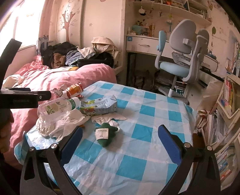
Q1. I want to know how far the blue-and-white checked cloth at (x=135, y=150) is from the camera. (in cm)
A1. 20.1 cm

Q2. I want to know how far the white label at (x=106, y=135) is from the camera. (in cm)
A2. 20.9 cm

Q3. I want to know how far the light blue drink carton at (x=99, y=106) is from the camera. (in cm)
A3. 28.3 cm

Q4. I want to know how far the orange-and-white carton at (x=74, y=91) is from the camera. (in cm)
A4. 36.4 cm

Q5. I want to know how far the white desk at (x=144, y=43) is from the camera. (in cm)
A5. 86.3 cm

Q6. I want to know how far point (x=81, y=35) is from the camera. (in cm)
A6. 98.5 cm

